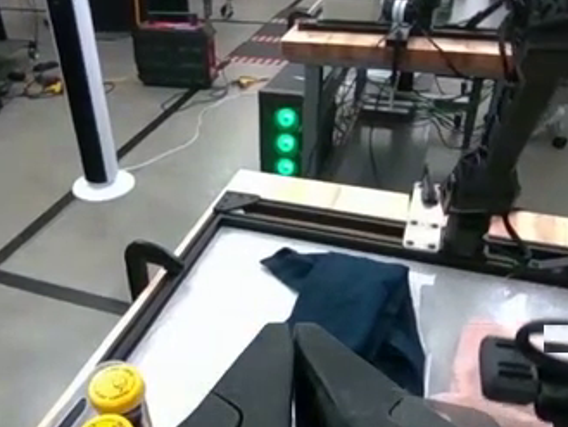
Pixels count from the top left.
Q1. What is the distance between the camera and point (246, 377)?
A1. 77 millimeters

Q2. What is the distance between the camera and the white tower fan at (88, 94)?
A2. 2496 millimeters

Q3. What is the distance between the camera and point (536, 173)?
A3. 2798 millimeters

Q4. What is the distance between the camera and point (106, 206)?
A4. 2648 millimeters

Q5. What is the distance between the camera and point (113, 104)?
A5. 3766 millimeters

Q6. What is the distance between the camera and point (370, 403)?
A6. 70 millimeters

